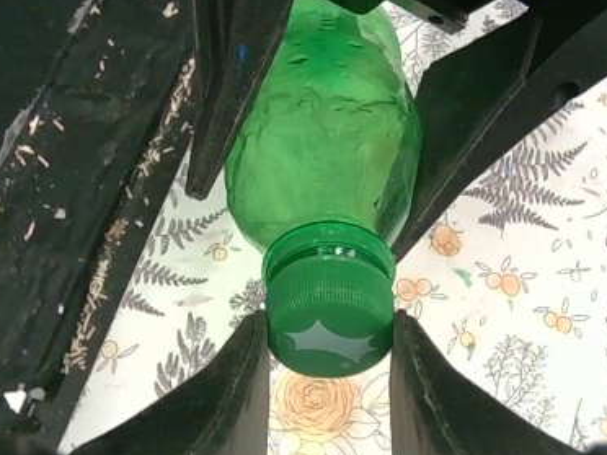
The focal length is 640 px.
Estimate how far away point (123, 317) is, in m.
0.32
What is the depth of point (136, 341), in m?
0.32
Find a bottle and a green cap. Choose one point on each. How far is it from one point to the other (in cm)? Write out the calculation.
Bottle: pixel (319, 175), depth ~ 16.1 cm
Green cap: pixel (327, 269), depth ~ 13.9 cm
Gap across the image ~ 2.3 cm
Depth gap = 16.1 - 13.9 = 2.2 cm
Straight-line distance = sqrt(gap across the image**2 + depth gap**2) = sqrt(2.3**2 + 2.2**2) = 3.2 cm
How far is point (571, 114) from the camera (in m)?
0.41
